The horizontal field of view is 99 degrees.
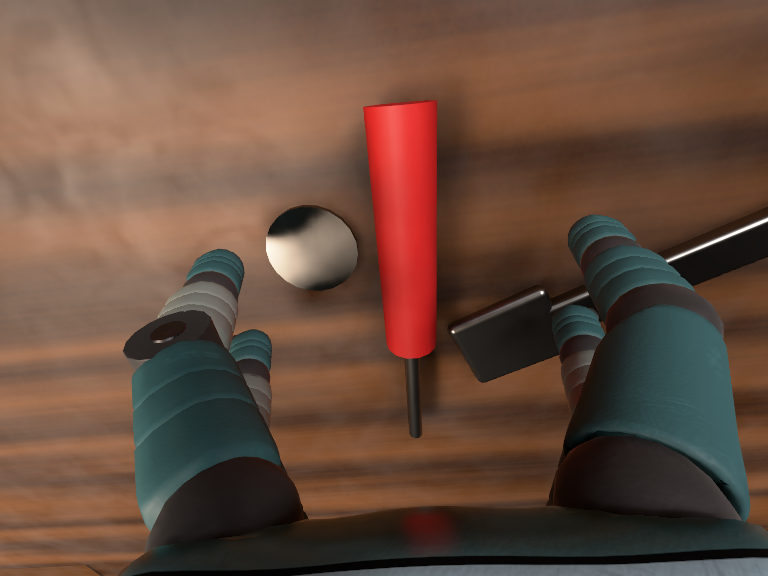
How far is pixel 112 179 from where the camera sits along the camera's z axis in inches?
5.13

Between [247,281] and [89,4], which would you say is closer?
[89,4]

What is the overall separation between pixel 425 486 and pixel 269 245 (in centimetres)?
21.3

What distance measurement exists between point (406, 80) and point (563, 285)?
0.369 ft

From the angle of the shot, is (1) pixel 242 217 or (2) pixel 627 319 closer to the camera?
(2) pixel 627 319

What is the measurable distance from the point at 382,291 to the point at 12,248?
166 millimetres

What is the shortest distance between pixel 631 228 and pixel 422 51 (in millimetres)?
112

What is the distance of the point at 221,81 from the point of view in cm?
11.3

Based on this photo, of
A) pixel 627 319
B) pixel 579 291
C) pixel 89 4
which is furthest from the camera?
pixel 579 291

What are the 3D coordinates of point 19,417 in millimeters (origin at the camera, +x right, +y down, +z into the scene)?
(-230, 82, 207)

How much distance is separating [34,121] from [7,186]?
0.033m

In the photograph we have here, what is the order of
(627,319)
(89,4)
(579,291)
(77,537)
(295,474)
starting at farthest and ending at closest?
(77,537), (295,474), (579,291), (89,4), (627,319)

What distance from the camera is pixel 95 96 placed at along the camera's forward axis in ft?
0.379

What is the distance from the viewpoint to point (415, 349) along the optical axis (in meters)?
0.145

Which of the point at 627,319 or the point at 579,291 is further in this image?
the point at 579,291

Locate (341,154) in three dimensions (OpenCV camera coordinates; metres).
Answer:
(-0.016, -0.051, 0.125)

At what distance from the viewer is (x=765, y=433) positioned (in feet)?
0.693

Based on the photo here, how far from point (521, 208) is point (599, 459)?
4.45 inches

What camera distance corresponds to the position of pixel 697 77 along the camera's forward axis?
112 mm

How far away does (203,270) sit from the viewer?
0.104m

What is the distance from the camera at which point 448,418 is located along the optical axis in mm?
205

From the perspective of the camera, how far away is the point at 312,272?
0.486 ft

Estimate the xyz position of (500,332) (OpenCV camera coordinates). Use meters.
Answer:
(0.057, 0.022, 0.159)
